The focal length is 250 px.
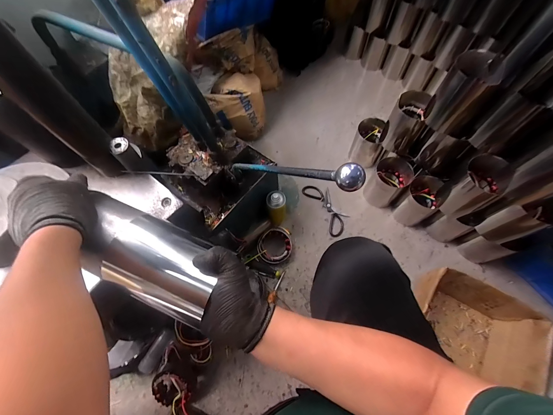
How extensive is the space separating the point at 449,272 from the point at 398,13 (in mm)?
1029

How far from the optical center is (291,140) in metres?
1.105

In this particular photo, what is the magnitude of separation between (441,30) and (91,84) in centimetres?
123.5

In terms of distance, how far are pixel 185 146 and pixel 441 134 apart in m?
0.719

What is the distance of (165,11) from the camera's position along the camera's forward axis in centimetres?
60.4

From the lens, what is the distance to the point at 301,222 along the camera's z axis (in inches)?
36.92

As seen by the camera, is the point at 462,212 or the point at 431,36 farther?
the point at 431,36

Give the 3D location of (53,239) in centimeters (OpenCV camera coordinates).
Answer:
(-24.0, 3.4, 27.1)

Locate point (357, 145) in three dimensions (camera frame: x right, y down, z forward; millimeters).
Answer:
(314, -243, 977)

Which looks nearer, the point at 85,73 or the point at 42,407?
the point at 42,407

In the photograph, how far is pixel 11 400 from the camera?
151 millimetres

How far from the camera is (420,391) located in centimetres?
27.7

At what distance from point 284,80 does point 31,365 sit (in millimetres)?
1346

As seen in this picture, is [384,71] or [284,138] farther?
[384,71]

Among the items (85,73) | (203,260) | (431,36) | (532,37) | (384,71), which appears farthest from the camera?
(384,71)

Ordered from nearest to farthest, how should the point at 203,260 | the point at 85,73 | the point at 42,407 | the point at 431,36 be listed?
the point at 42,407, the point at 203,260, the point at 85,73, the point at 431,36

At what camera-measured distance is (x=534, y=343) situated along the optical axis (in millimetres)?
662

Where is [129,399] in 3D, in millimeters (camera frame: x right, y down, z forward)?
(-425, 554, 725)

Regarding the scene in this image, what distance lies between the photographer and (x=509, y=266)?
80.7cm

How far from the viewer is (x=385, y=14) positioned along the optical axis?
107.7cm

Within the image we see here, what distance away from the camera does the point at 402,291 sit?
405 millimetres

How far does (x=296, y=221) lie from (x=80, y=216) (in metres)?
0.687

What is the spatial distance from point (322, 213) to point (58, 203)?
0.776 meters
